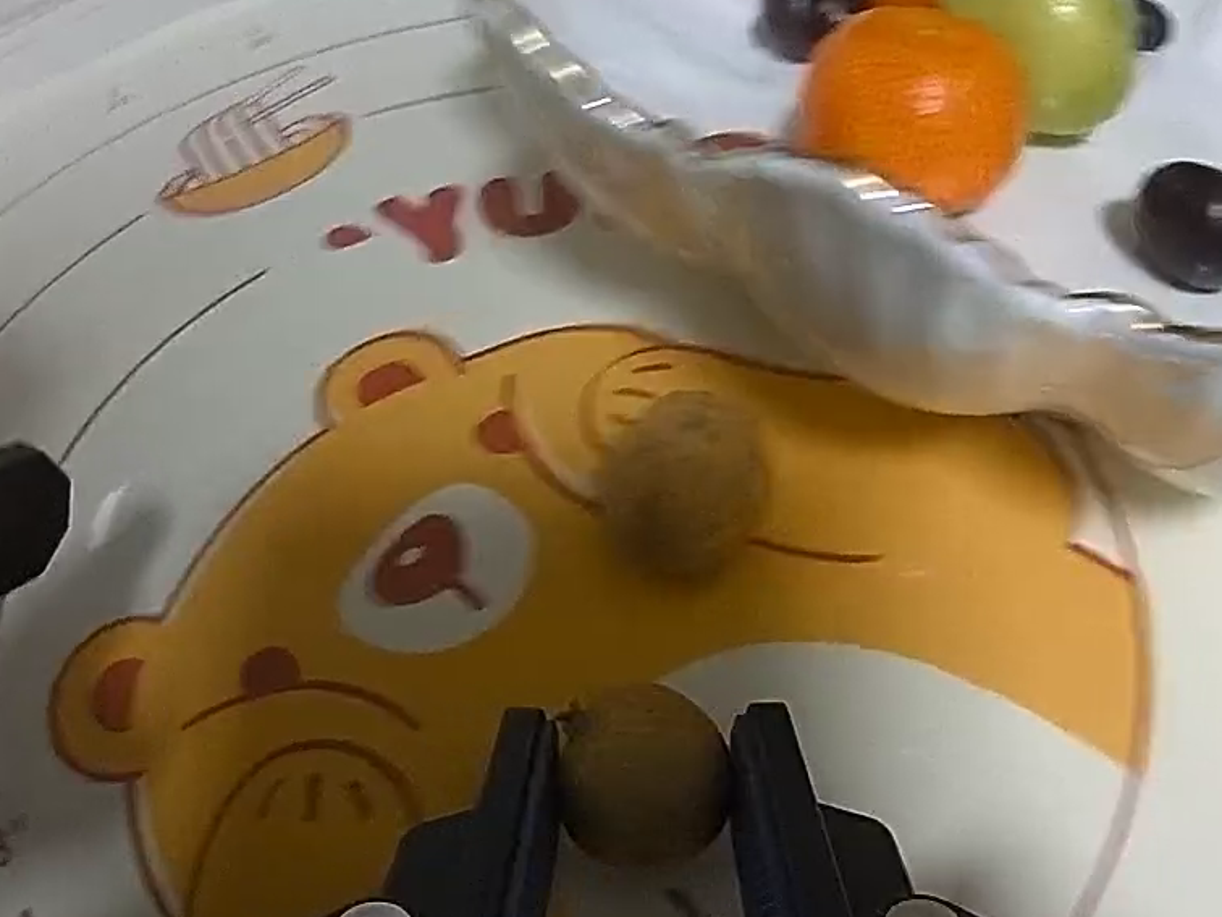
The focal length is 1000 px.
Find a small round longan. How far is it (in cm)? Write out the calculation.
Location: (644, 775)
Edges: (642, 683), (648, 867)
Size in pixels = sqrt((648 - 642)**2 + (867 - 683)**2) = 184 px
Real size ~ 2.2 cm
Depth = focal length * real size / size in pixels = 1000 * 2.2 / 184 = 12.0 cm
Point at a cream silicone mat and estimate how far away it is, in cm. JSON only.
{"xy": [12, 269], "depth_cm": 21.4}
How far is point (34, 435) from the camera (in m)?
0.177
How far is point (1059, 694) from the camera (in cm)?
13.7
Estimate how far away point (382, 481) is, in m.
0.167
